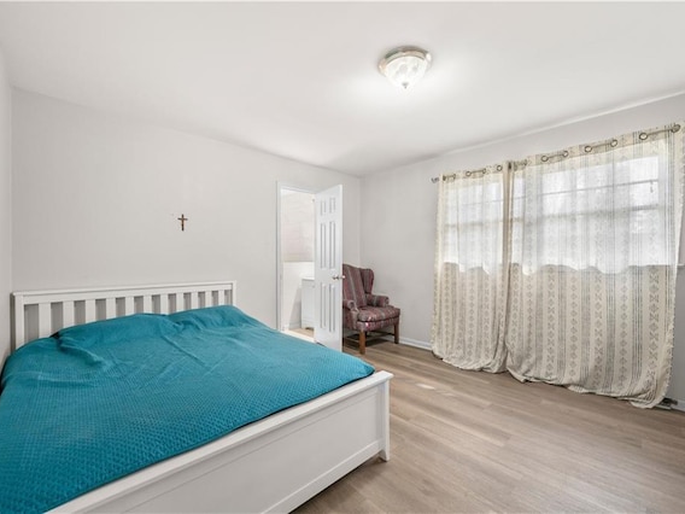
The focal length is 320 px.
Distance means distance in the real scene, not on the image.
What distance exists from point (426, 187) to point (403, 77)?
7.27 ft

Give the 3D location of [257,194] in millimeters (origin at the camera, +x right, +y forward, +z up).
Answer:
(-988, 3692, 722)

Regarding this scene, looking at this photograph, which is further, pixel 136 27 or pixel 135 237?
pixel 135 237

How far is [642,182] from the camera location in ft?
8.19

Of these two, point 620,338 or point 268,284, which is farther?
point 268,284

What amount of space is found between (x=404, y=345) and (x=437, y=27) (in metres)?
3.56

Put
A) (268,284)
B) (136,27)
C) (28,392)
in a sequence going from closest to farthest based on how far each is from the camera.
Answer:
1. (28,392)
2. (136,27)
3. (268,284)

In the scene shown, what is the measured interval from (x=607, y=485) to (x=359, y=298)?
3.05 meters

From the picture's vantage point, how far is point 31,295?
7.55 feet

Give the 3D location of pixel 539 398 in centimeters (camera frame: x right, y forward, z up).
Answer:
(166, 262, -119)

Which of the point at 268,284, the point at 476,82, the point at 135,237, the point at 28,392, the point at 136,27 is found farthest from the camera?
the point at 268,284

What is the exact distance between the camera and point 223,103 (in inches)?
100

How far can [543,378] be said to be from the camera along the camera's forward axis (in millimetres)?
2941

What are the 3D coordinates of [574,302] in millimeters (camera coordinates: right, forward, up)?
(2097, 2815, -409)

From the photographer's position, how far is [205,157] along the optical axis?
3295 millimetres

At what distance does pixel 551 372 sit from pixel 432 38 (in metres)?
2.95

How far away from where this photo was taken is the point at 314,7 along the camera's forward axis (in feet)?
5.15

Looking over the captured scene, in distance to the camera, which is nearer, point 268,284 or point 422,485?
point 422,485

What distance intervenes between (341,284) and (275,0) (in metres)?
2.80

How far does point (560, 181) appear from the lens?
2.91 metres

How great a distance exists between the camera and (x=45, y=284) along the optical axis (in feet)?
8.03

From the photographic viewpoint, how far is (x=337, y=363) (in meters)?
1.80

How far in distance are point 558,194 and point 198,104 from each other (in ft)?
10.7
